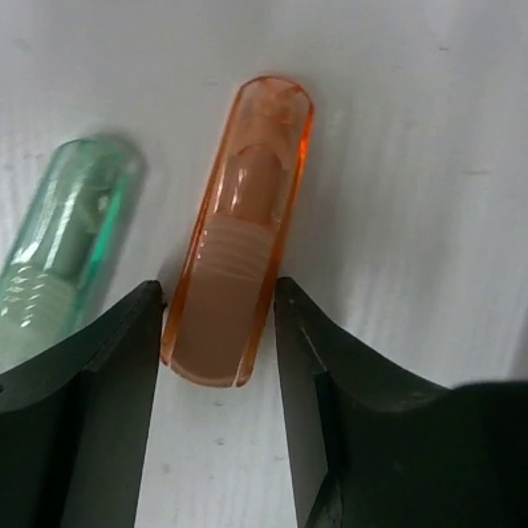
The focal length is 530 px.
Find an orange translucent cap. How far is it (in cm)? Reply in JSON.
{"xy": [242, 234], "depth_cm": 13.2}
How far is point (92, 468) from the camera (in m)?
0.078
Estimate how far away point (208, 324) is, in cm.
13.5
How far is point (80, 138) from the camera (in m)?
0.142
